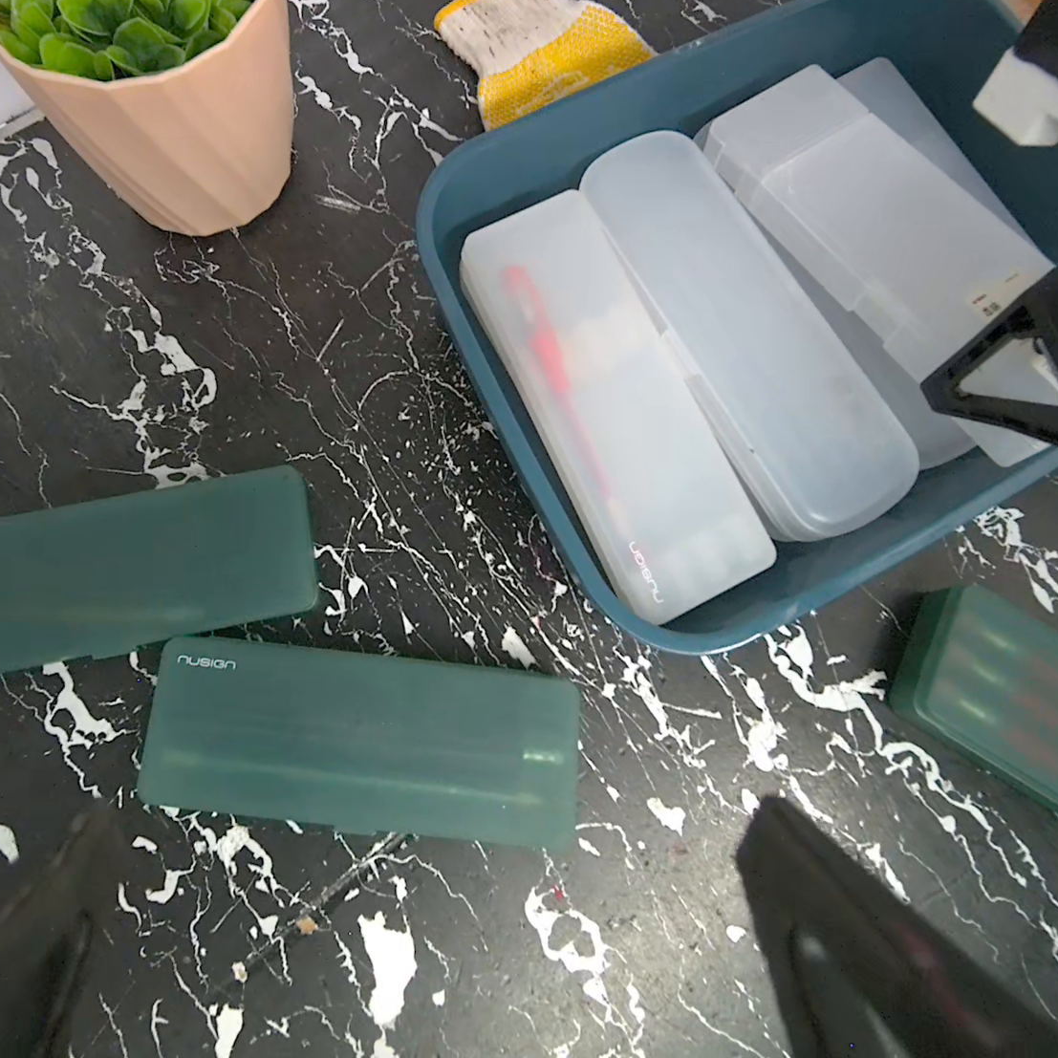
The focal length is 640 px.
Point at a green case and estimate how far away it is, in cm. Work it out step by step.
Position in the image: (98, 577)
Opposite edges: (83, 503), (111, 655)
Size in the image = √((111 - 83)² + (655 - 503)²) = 155 px
True size ≈ 6.9 cm
Depth = focal length × true size / size in the image = 640 × 6.9 / 155 = 28.5 cm
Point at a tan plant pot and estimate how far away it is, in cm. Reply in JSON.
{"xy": [182, 136], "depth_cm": 29.0}
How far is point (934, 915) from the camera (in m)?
0.30
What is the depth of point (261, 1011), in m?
0.28
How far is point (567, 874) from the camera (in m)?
0.30
